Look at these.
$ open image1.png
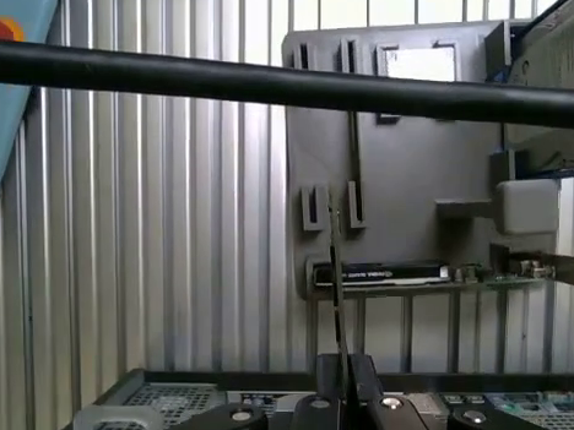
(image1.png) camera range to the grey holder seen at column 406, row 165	38.7 centimeters.
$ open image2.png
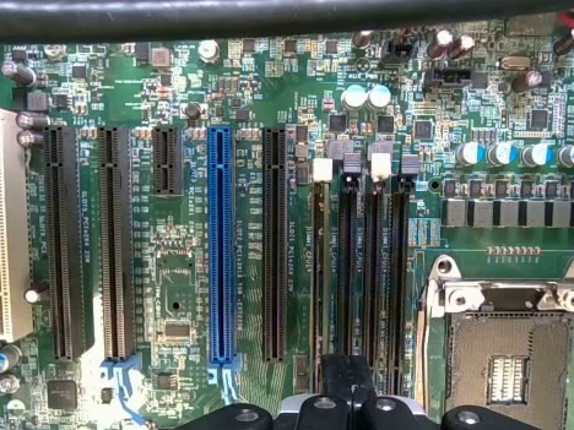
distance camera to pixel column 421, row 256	19.1 centimeters.
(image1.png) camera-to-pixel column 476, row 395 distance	37.4 centimeters.
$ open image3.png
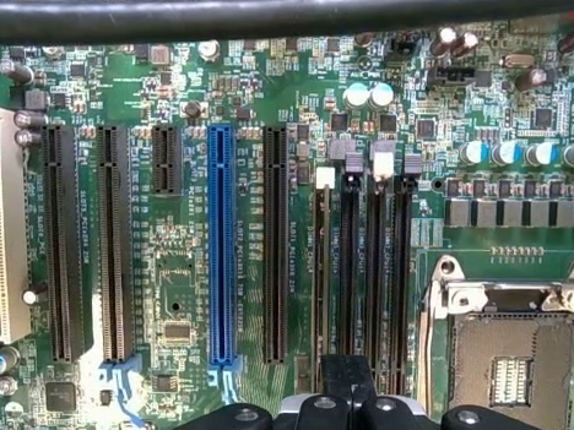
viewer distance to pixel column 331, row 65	18.8 centimeters.
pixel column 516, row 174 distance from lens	18.7 centimeters.
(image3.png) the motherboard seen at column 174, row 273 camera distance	19.3 centimeters.
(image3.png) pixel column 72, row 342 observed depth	18.5 centimeters.
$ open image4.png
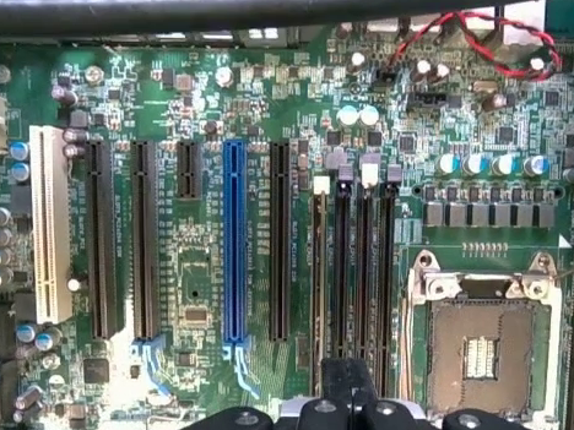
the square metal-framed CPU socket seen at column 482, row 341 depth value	22.3 centimeters.
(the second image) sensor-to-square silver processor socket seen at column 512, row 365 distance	19.1 centimeters.
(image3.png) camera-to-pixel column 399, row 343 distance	18.8 centimeters.
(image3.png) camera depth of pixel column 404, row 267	18.7 centimeters.
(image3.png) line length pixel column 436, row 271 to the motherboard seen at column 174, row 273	10.4 centimeters.
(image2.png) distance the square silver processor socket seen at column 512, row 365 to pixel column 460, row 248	5.4 centimeters.
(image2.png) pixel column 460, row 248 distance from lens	19.1 centimeters.
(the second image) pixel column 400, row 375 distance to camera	18.9 centimeters.
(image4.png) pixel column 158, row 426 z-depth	22.8 centimeters.
